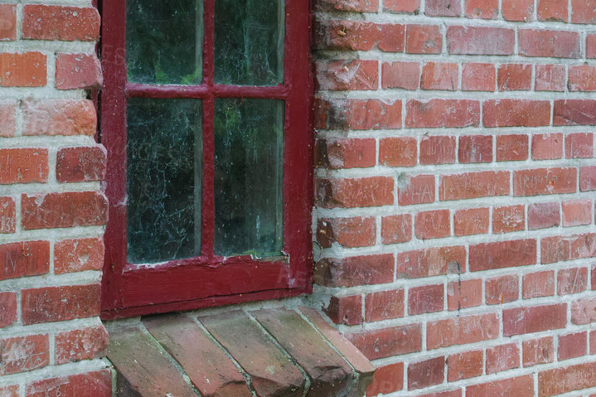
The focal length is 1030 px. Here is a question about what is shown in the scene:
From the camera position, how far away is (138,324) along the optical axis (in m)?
2.57

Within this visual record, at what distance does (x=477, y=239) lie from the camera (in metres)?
2.92

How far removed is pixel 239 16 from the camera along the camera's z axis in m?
2.65

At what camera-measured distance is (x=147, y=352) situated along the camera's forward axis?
8.11ft

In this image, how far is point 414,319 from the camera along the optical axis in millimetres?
2828

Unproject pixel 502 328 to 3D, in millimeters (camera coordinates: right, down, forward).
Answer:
(601, 382, 2990)

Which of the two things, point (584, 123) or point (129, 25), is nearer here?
point (129, 25)

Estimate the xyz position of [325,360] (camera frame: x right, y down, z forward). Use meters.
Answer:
(0.07, 0.40, 2.58)

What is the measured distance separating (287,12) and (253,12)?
0.31 ft

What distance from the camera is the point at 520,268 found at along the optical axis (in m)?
3.02

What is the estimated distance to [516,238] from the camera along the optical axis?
3.00m

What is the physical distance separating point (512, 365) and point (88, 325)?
130 centimetres

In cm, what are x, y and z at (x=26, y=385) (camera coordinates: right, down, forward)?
(-57, 40, 229)

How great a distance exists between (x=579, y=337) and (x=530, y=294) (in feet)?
0.84

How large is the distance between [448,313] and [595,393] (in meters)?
0.67

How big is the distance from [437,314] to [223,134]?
2.58 feet

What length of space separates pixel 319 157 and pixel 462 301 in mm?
601

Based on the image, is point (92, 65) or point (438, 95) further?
point (438, 95)

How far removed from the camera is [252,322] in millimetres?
2677

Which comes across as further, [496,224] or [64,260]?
[496,224]

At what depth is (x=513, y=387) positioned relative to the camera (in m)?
3.03
